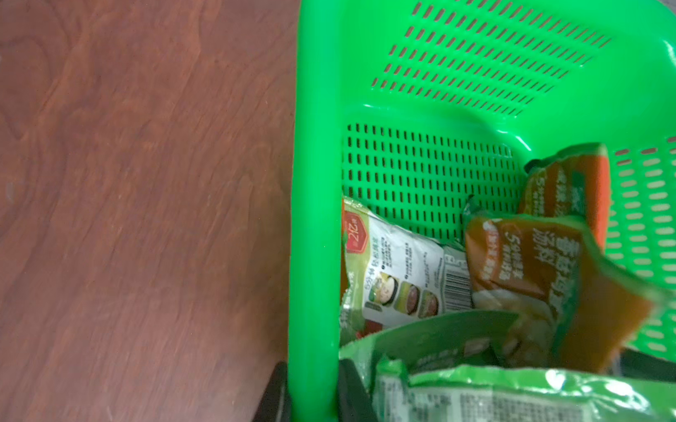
point column 552, row 352 observed depth (mm) ... 152
closer to viewer point column 334, row 236 vs point column 505, row 60 ... point column 334, row 236
point-to-point distance point column 552, row 352–point column 302, row 384 (mm) ... 143
point column 221, row 15 camera depth (mm) ... 183
point column 628, row 333 camera depth (mm) ... 122
